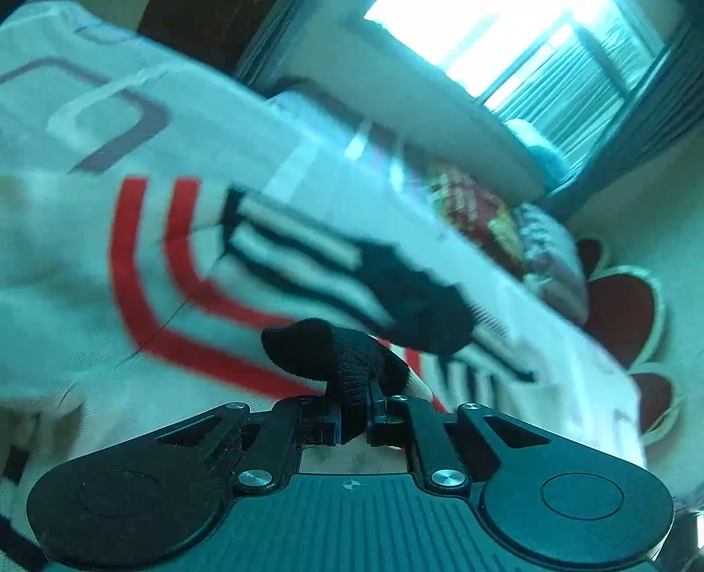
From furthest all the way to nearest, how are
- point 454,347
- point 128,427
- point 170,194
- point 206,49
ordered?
point 206,49, point 454,347, point 170,194, point 128,427

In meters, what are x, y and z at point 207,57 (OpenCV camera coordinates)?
(-0.806, -1.416, 1.321)

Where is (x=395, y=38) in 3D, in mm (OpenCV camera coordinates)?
(230, -1358, 1227)

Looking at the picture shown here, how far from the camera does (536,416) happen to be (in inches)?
11.78

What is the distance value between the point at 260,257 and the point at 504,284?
0.40m

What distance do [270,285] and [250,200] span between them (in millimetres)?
77

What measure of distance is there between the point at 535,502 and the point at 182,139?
326mm

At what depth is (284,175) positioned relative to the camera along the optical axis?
29.2 cm

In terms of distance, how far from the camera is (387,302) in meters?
0.27

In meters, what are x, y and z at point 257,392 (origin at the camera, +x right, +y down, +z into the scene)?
(-0.047, 0.043, 0.159)

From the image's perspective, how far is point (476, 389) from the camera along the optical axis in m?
0.27

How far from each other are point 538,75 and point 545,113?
36.5 centimetres

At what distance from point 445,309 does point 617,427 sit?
0.56 meters

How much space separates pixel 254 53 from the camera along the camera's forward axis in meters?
1.24

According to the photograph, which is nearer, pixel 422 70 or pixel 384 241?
pixel 384 241

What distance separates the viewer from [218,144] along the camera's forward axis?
0.856 feet

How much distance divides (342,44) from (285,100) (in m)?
0.59

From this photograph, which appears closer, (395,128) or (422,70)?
(422,70)

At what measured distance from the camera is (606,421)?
18.27 inches

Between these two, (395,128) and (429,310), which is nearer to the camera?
(429,310)

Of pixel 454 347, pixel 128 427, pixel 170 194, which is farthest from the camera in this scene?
pixel 454 347

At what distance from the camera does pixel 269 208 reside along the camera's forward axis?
24.0cm

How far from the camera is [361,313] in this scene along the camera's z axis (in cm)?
24.0
